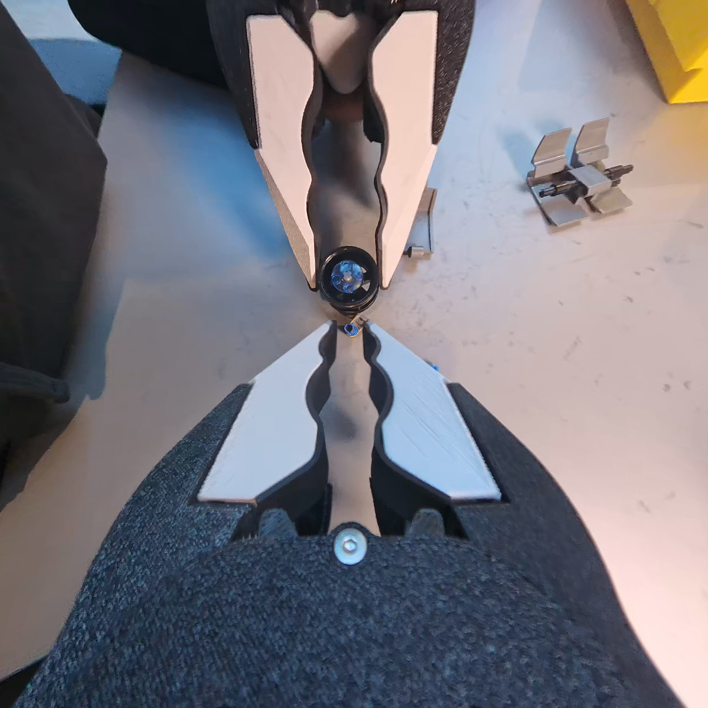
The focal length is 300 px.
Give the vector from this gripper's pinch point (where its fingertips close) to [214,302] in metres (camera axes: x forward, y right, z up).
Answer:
(0.026, -0.084, 0.017)

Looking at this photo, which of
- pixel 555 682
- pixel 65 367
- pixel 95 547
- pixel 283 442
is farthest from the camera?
pixel 65 367

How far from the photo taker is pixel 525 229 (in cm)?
19.2

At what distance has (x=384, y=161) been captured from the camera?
12.6 cm

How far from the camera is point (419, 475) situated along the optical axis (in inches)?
2.66

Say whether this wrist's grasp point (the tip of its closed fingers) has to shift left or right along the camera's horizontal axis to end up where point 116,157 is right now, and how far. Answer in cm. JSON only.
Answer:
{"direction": "left", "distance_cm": 16.1}

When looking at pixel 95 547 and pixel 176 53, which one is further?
pixel 176 53

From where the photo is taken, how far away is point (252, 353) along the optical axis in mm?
171

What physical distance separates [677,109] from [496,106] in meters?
0.132

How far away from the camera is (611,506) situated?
0.155 m

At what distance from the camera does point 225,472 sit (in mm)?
68

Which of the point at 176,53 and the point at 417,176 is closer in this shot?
the point at 417,176

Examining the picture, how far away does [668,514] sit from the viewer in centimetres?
15.4

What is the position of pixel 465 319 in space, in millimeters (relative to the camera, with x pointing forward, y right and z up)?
(178, 67, 21)

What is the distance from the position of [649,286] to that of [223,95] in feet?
1.033

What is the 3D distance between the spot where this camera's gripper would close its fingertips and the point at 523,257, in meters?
0.122

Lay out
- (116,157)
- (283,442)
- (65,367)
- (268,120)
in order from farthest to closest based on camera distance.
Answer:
(116,157) > (65,367) > (268,120) > (283,442)

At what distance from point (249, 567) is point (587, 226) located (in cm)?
25.2

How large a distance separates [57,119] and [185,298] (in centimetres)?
13.1

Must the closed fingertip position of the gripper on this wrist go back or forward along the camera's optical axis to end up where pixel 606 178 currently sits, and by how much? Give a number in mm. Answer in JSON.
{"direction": "forward", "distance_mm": 30}

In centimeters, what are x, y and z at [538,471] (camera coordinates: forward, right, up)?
(6.8, 4.3, -2.7)

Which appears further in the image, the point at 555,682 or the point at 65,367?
the point at 65,367

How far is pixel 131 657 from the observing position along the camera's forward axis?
0.040 m

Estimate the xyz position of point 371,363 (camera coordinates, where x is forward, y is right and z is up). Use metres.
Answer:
(0.125, 0.007, -0.004)

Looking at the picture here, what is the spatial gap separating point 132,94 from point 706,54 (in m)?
0.375

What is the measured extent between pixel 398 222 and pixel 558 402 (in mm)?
133

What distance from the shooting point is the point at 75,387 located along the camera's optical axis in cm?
16.5
